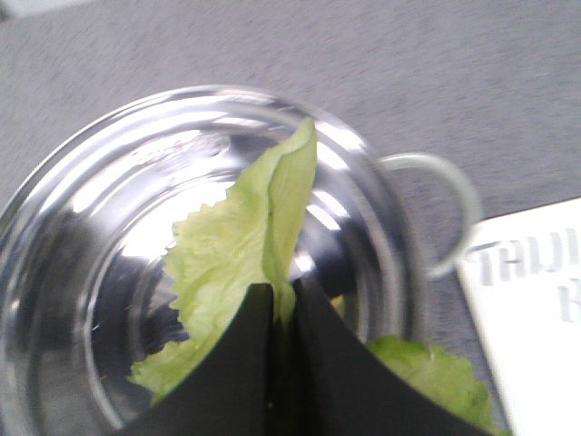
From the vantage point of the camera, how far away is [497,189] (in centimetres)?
36.7

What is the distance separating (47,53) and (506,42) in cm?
44.9

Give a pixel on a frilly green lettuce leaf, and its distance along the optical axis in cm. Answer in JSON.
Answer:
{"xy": [231, 246], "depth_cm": 12.2}

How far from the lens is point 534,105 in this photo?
0.391m

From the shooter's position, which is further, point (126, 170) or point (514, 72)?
point (514, 72)

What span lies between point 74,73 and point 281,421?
44.7cm

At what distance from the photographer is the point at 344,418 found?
6.1cm

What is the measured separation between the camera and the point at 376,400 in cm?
6.6

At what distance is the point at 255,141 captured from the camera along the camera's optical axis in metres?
0.281

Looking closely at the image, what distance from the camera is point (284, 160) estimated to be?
115mm

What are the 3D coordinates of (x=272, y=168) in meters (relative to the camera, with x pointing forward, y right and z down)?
(0.114, -0.002, -0.008)

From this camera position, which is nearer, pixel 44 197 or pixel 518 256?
pixel 44 197

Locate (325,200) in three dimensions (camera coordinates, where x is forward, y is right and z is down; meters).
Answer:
(0.282, 0.029, 0.000)

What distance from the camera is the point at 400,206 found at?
0.235m

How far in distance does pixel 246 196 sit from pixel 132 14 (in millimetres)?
427

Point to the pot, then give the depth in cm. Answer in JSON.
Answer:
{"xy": [101, 228], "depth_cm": 30.4}

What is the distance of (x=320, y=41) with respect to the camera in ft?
1.441

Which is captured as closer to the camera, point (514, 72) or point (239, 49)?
point (514, 72)

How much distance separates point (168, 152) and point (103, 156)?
39mm
